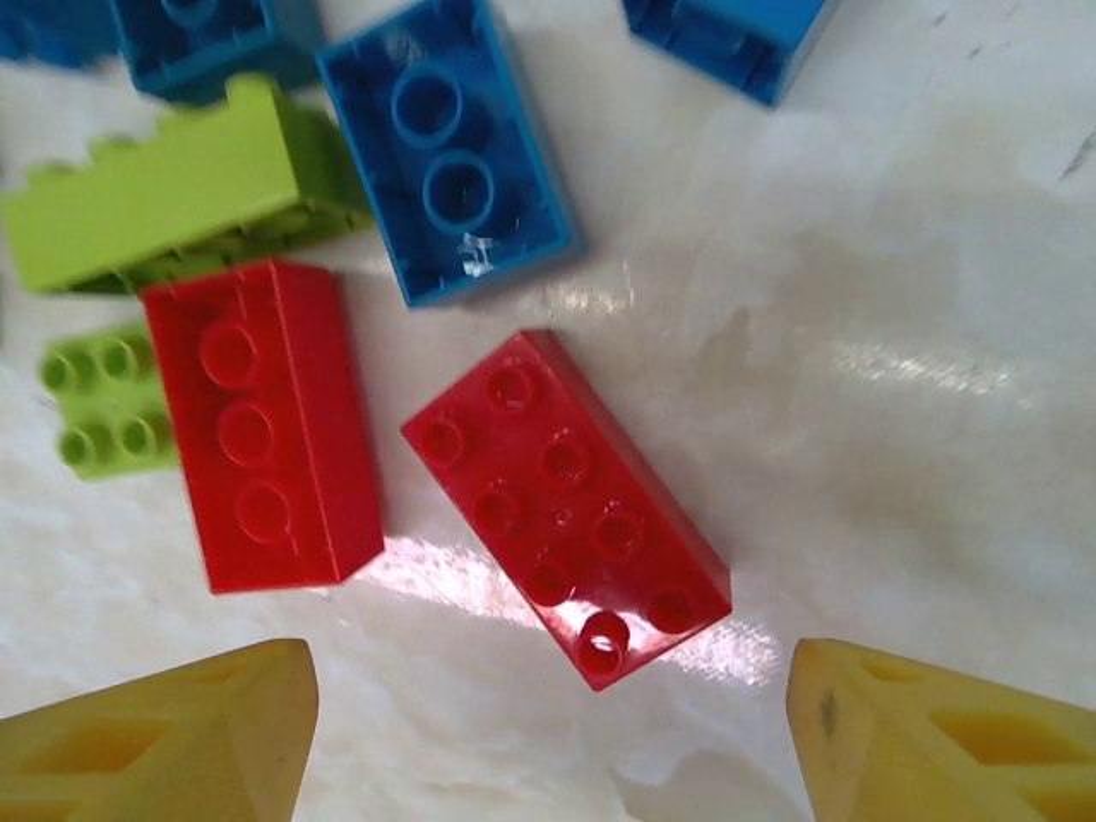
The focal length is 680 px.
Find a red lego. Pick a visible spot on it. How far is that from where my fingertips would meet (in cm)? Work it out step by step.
Where the fingertips would meet: pixel (552, 672), depth ≈ 9.3 cm
Red lego: pixel (565, 506), depth ≈ 12.4 cm
Forward = object depth − fingertip depth = 12.4 − 9.3 = 3.1 cm
Right of the fingertips ≈ 0.3 cm
Down from the fingertips ≈ -1.9 cm
Total distance = √(forward² + right² + down²) = √(3.1² + 0.3² + (-1.9)²) = 3.6 cm
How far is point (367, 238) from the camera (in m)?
0.145
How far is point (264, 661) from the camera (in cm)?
8.0
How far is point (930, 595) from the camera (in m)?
0.129
